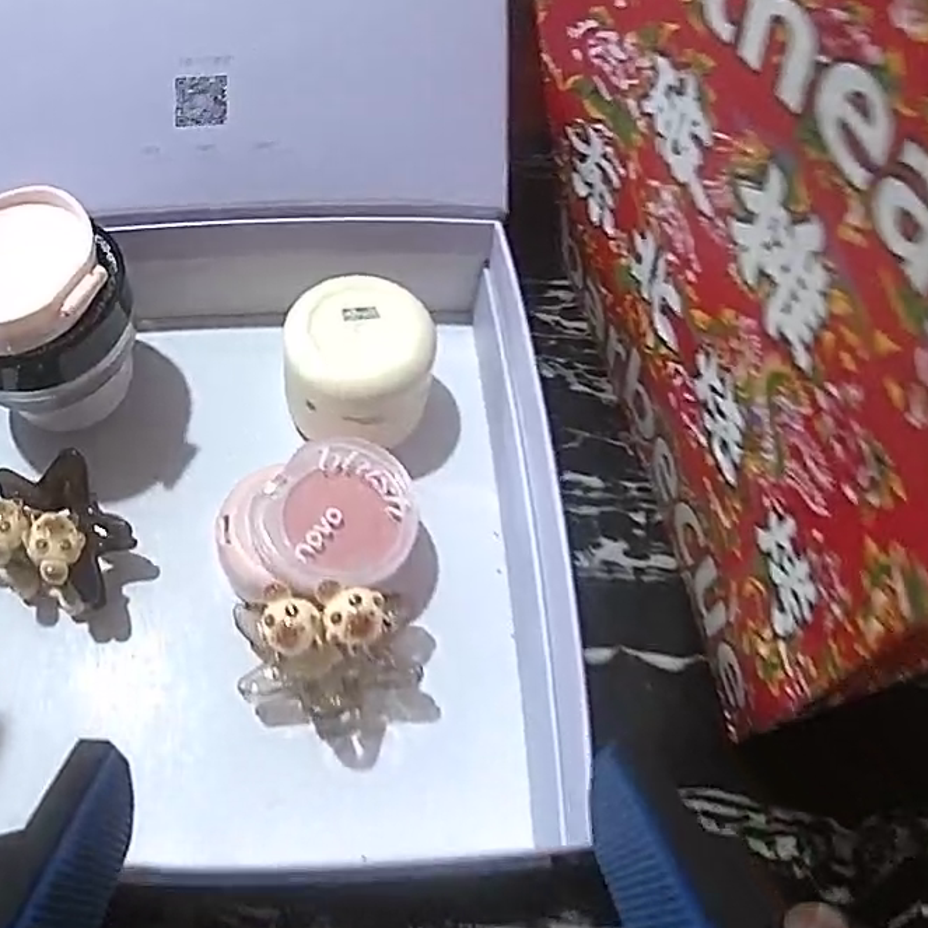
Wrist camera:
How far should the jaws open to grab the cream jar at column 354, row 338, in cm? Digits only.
5.0
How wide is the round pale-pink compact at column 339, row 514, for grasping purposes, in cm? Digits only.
5.0
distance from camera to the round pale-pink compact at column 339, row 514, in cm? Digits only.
27.4
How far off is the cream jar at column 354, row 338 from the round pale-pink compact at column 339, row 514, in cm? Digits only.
6.1
